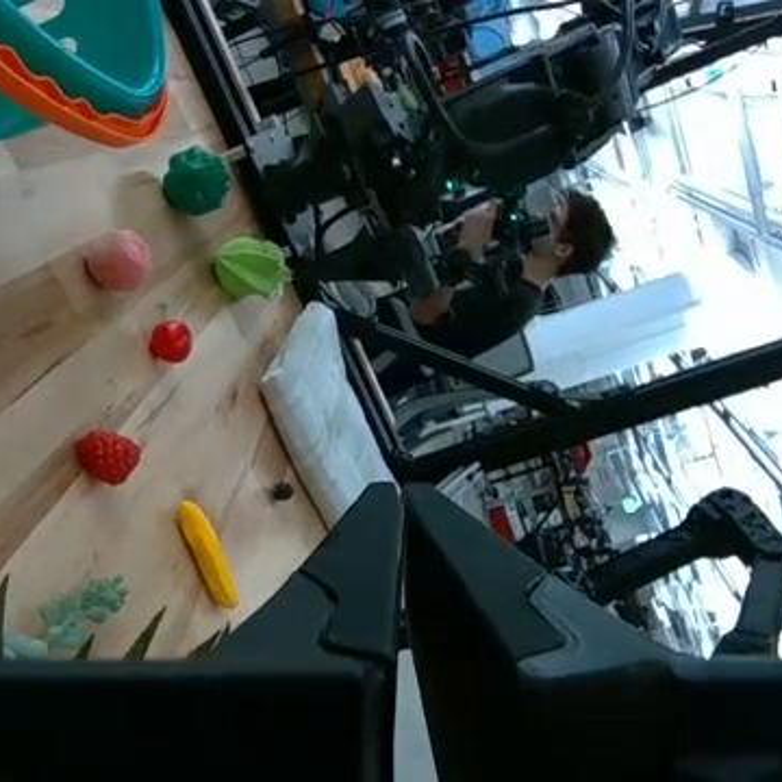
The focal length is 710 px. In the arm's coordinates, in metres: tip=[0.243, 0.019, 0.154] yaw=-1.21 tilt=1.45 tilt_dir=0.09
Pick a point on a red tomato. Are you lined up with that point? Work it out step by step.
Red tomato: at (172, 337)
Spot straight below the gripper: left of the image
Error right in the image ≈ 0.082 m
Error up in the image ≈ 0.282 m
Image right, in the arm's axes = (cos(yaw), sin(yaw)) = (cos(-1.21), sin(-1.21)) = (0.353, -0.936)
Image up, in the arm's axes = (-sin(yaw), cos(yaw)) = (0.936, 0.353)
Move = error right × image right + error up × image up = 0.082 × (0.353, -0.936) + 0.282 × (0.936, 0.353) = (0.293, 0.023) m
New position = tip + move = (0.243, 0.019) + (0.293, 0.023) = (0.536, 0.042) m
Distance to move = √(0.293² + 0.023²) = 0.294 m
Lined up (within 0.02 m)? 0.294 ≥ 0.02, so no
